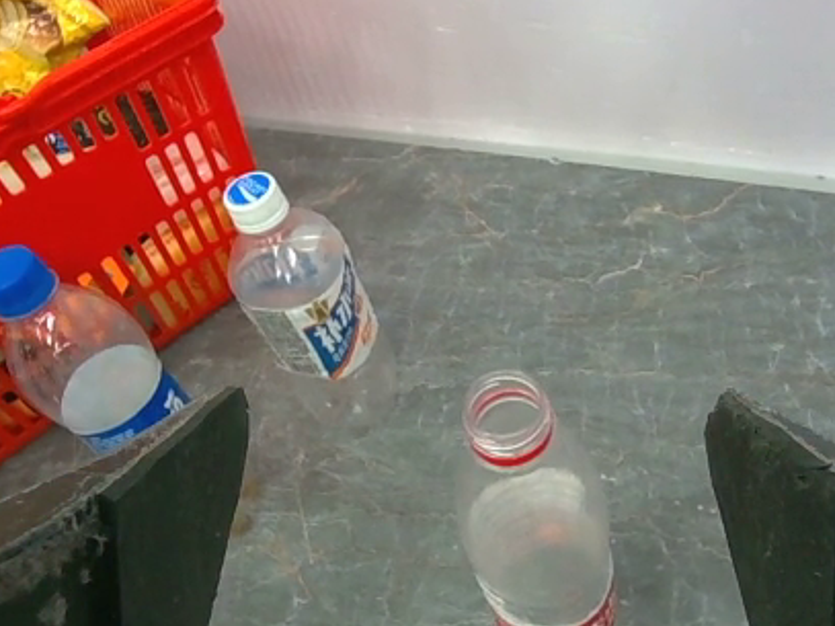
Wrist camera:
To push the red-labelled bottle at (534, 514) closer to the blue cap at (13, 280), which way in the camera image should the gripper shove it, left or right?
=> Left
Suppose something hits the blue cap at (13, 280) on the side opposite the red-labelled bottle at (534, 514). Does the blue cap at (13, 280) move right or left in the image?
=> Right
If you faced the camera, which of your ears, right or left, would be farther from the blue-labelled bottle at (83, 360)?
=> Left
